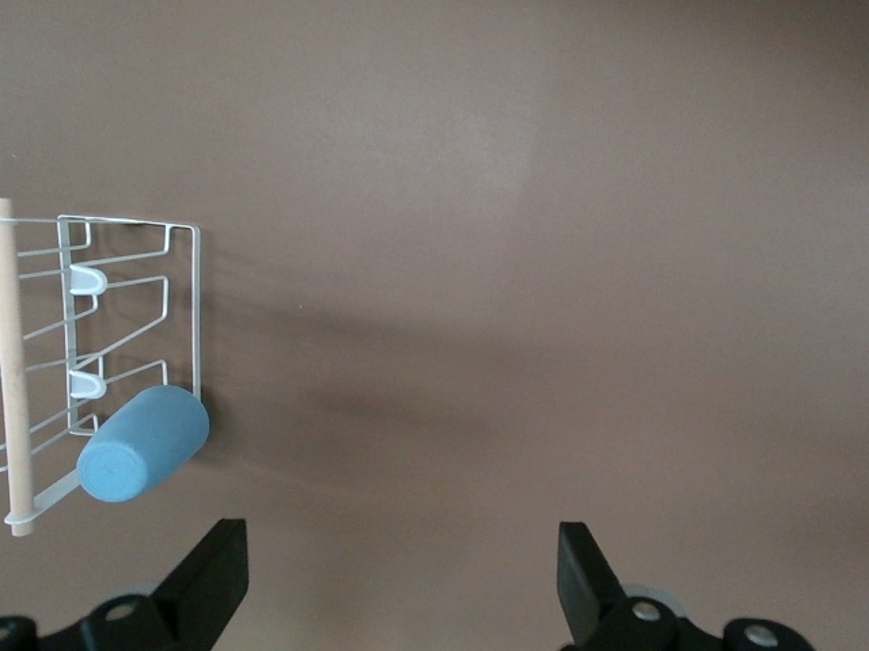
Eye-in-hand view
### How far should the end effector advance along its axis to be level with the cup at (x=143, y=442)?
25.3 centimetres from the fingertips.

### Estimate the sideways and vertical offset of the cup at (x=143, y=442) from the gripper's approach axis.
Aligning the claw with the cup at (x=143, y=442) in gripper coordinates takes 22.8 centimetres to the left and 5.0 centimetres down.

